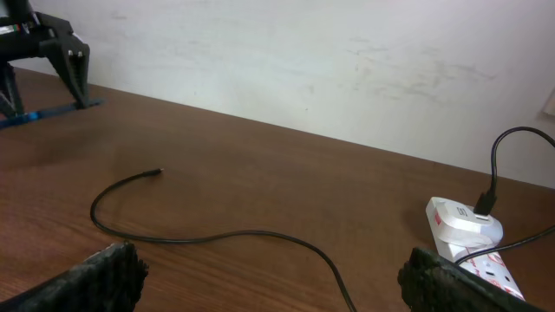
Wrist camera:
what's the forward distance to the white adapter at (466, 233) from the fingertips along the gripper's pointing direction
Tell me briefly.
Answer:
Close to 0.185 m.
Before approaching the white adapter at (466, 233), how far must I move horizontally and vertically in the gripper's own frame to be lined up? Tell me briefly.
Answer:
Move 0.220 m right and 0.145 m down.
